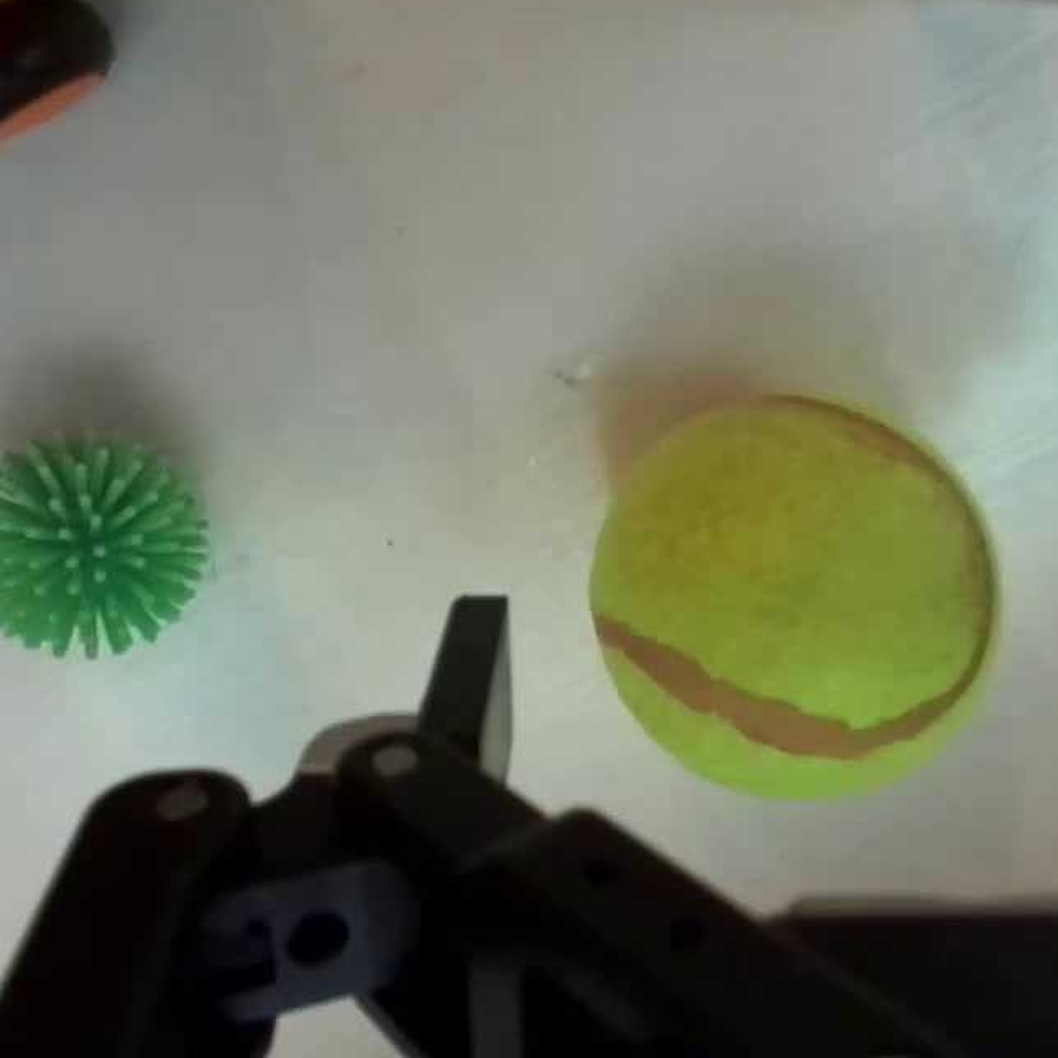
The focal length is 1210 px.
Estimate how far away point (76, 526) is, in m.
0.193
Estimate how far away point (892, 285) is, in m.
0.198
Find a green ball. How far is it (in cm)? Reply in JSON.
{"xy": [794, 600], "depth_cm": 15.7}
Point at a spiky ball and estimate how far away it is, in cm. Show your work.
Pixel: (82, 547)
Edges: (83, 434), (83, 657)
Size in pixels = 657 − 434 = 223 px
Actual size ≈ 3.7 cm
Depth = focal length × actual size ÷ size in pixels = 1210 × 3.7 ÷ 223 = 20.1 cm
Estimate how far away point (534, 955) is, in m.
0.088
